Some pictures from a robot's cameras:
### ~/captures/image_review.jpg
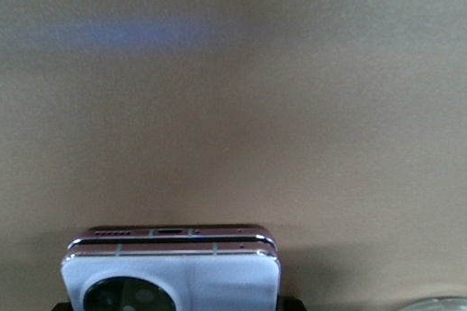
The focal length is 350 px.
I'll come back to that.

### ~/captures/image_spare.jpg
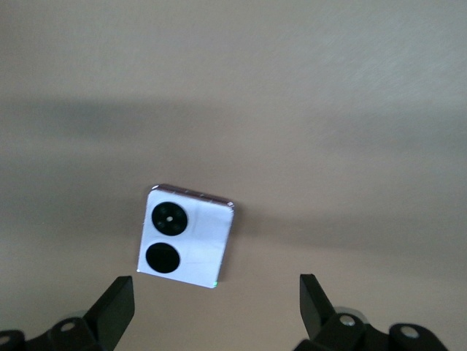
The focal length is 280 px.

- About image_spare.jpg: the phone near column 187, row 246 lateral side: left
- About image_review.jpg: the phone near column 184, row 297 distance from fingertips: 0.045m
